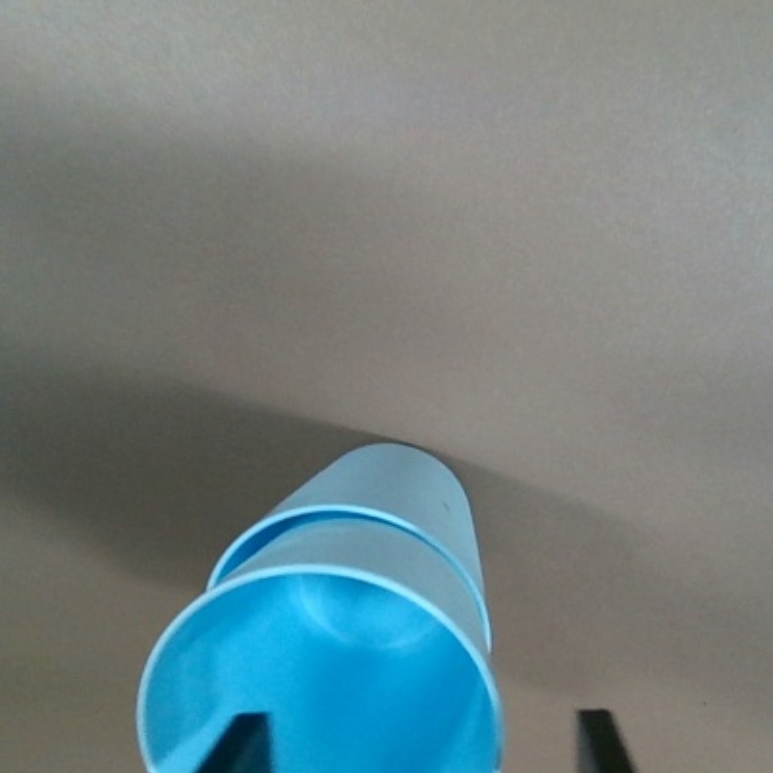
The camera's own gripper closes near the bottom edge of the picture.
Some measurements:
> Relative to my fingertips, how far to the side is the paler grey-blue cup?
Left by 3.4cm
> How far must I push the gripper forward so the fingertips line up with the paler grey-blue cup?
Approx. 9.0cm
